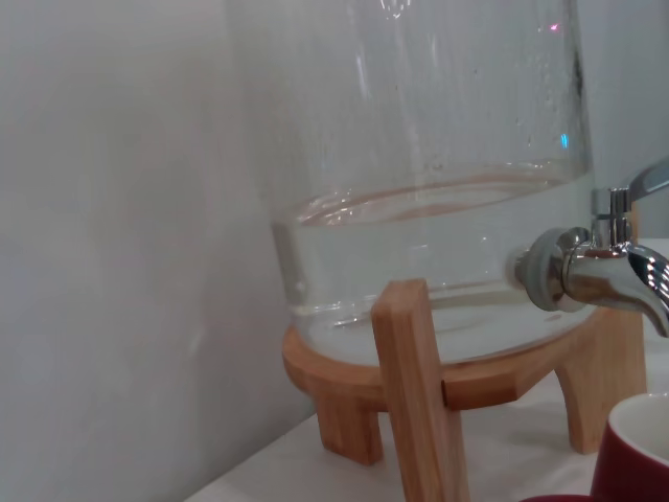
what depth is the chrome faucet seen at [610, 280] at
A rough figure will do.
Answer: Close to 23 centimeters.
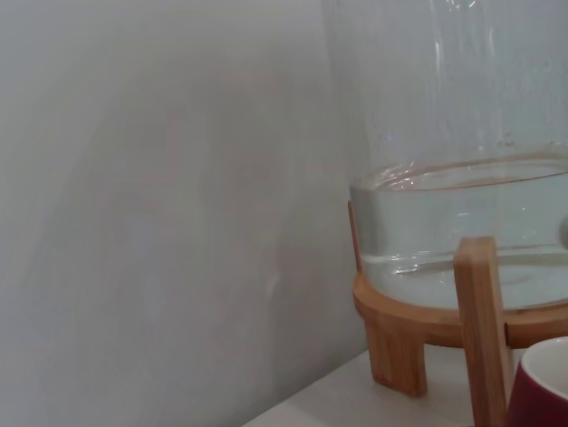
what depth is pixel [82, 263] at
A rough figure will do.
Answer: Close to 33 centimeters.
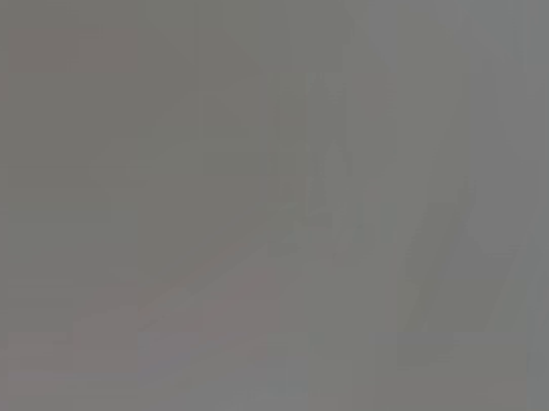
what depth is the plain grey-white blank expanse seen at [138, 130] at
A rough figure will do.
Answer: Close to 41 centimeters.
